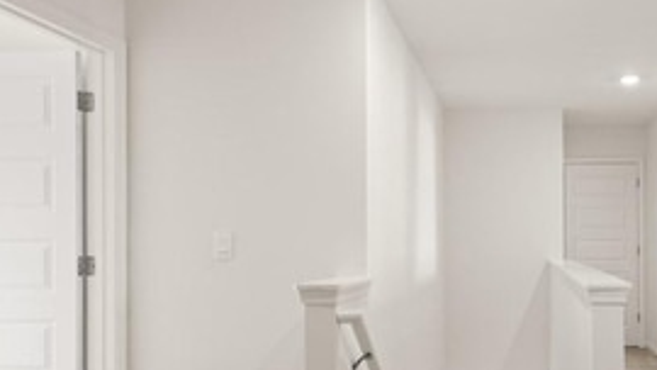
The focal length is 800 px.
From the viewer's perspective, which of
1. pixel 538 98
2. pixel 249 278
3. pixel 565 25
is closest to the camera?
pixel 249 278

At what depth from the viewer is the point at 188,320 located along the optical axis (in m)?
3.76

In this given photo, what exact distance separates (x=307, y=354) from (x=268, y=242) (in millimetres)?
789

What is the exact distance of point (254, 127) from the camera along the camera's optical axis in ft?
12.3

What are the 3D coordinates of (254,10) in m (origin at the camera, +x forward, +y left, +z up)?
(3.79, 0.31, 0.78)

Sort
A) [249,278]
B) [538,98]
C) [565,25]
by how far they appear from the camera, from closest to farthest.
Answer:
[249,278] → [565,25] → [538,98]

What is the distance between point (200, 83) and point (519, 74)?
284cm

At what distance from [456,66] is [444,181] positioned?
1916 millimetres

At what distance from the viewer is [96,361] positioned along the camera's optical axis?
3723 millimetres

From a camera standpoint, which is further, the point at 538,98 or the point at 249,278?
the point at 538,98

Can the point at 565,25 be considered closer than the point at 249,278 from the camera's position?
No

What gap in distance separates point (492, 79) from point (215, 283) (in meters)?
3.17

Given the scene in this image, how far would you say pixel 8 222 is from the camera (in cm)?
386

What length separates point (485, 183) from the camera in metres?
7.39

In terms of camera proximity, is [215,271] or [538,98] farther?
[538,98]

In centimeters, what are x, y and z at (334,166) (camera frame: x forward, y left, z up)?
(367, -4, 8)

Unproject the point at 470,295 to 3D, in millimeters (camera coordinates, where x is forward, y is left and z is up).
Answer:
(7371, -1335, -1039)

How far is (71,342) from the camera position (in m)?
3.72

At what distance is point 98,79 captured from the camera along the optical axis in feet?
12.4

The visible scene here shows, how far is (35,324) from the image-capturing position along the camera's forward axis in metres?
3.80

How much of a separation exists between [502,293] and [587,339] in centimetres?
434

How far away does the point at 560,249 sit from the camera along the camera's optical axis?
718 cm

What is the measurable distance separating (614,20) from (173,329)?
2778mm
